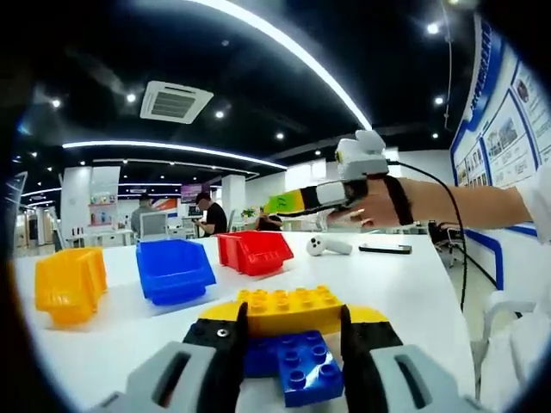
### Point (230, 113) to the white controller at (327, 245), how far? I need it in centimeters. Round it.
Roughly 313cm.

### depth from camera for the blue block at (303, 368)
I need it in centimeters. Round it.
I'd estimate 7cm.

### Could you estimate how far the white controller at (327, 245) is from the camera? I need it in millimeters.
Looks like 499mm.

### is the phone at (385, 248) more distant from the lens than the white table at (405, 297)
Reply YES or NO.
YES

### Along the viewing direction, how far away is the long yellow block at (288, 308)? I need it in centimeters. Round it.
I'd estimate 11cm.

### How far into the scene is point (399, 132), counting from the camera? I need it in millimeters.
About 3030mm from the camera.

